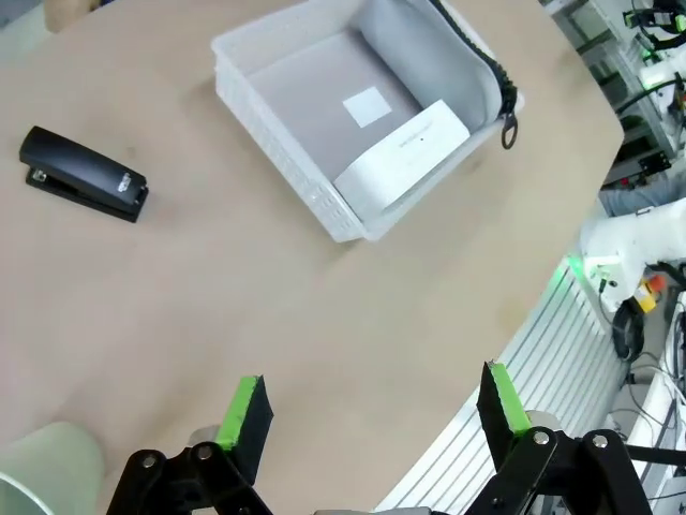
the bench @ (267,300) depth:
34.4 centimeters
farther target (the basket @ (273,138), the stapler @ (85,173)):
the basket
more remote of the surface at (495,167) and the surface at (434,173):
the surface at (495,167)
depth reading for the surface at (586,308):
72.9 centimeters
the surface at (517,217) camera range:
48.0 centimeters
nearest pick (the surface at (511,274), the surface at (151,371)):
the surface at (151,371)
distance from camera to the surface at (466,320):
42.7 centimeters
